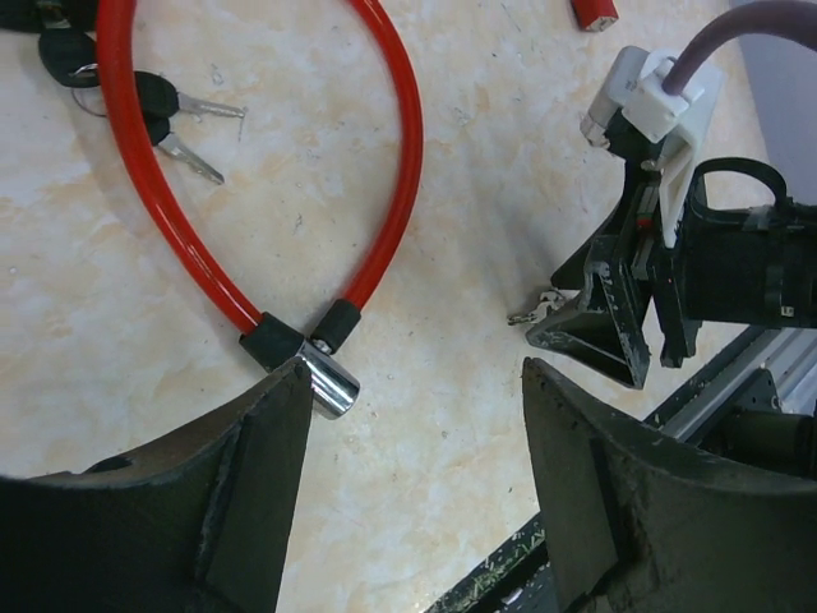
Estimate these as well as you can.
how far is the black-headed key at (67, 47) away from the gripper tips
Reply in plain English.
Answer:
Something like 19.2 cm.
